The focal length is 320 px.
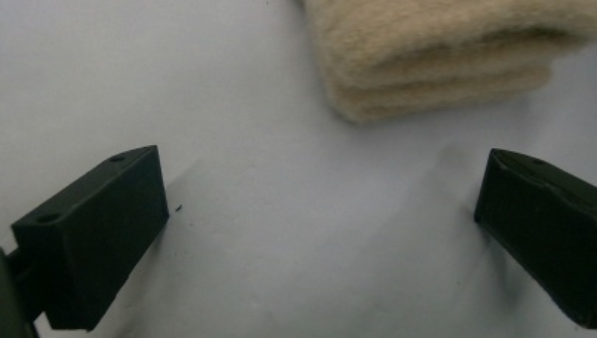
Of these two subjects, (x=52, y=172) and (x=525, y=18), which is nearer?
(x=525, y=18)

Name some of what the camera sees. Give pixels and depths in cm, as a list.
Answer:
- cream fleece mittens [461,49]: 8.2 cm

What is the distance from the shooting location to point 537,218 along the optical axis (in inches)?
2.65

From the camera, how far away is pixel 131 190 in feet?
0.237

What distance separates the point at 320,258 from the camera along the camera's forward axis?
0.092 metres

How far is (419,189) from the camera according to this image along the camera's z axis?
102 millimetres

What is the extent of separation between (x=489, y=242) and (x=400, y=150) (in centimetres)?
3.8

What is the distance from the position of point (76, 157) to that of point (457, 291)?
123 mm

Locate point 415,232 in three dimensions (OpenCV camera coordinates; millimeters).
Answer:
(35, 19, 96)

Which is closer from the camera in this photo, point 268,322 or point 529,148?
point 268,322

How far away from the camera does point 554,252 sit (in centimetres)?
6.3

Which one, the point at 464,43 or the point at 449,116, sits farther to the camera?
the point at 449,116

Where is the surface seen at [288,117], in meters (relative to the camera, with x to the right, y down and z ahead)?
(-0.004, -0.018, 0.111)

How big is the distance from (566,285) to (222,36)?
127 millimetres

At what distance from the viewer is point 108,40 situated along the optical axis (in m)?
0.123

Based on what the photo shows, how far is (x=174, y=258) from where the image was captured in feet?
0.302

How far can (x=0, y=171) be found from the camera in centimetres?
10.1

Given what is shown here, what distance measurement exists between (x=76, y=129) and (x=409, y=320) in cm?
12.0
